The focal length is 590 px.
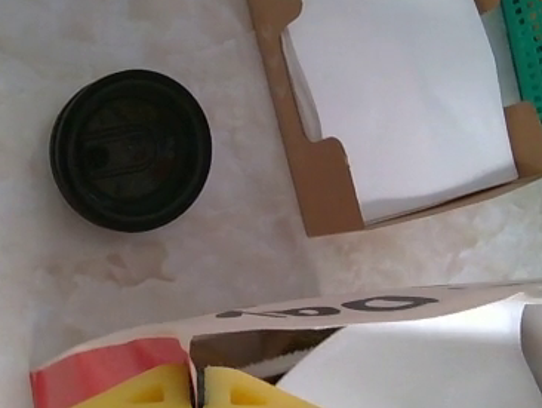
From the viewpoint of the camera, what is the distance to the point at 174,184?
0.339m

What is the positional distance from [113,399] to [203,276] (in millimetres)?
293

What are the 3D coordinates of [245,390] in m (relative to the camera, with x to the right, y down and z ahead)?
(-0.004, 0.026, 0.083)

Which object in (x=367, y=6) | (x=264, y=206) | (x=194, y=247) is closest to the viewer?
(x=194, y=247)

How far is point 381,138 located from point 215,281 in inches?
6.08

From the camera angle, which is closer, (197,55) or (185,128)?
(185,128)

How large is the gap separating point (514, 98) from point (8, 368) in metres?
0.501

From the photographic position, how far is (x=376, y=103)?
423 mm

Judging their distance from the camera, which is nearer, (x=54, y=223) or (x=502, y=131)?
(x=54, y=223)

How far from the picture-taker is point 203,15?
398 millimetres

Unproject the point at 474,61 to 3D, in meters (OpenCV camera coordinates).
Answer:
(0.163, -0.115, 0.490)

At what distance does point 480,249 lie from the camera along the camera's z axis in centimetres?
52.0

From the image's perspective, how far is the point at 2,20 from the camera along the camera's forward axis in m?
0.318

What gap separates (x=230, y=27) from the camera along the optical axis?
0.408m

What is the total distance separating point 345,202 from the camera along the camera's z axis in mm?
379

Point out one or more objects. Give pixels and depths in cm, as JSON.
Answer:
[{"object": "black-lidded paper coffee cup", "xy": [132, 149], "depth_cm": 33.0}]

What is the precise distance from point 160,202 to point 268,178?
0.100m

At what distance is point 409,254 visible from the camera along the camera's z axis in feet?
1.551
